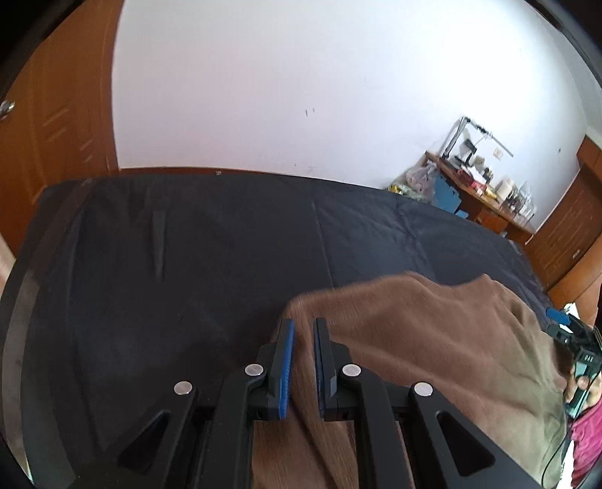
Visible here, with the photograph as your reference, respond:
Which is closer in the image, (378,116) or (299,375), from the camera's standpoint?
(299,375)

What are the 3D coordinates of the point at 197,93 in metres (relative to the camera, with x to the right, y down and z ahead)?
(-0.556, -0.896, 0.898)

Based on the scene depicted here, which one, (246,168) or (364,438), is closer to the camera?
(364,438)

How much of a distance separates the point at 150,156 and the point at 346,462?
5.179 feet

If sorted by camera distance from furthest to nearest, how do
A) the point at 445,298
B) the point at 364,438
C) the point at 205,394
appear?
the point at 445,298
the point at 205,394
the point at 364,438

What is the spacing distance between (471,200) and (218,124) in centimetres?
166.9

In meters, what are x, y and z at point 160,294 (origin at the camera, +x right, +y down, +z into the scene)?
(-0.119, 0.026, 0.168)

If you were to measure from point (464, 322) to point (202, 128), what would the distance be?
4.603ft

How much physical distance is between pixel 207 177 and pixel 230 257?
13.8 cm

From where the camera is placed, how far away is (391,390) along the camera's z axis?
0.243 ft

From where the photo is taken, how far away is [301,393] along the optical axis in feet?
0.44

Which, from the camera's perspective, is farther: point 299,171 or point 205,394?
point 299,171

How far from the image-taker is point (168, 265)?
186mm

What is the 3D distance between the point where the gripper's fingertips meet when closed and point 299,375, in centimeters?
3.7

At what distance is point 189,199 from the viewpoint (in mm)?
243

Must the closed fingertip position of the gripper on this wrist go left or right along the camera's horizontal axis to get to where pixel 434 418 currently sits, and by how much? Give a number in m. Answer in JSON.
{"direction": "right", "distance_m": 0.041}

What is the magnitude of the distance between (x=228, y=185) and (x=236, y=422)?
10.78 inches

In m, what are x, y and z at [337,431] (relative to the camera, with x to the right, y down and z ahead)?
(0.023, 0.110, 0.123)

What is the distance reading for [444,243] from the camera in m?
0.33

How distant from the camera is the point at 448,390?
15.4cm

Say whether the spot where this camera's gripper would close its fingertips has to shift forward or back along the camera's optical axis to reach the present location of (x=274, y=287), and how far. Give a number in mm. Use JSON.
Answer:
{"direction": "forward", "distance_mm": 73}

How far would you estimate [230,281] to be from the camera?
195 mm

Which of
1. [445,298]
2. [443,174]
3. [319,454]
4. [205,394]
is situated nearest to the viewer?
[205,394]

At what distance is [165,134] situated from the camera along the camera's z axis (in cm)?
102.1

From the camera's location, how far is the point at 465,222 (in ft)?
1.39

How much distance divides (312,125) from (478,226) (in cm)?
108.8

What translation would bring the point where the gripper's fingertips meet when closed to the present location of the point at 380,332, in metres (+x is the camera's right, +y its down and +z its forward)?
(0.063, 0.021, 0.047)
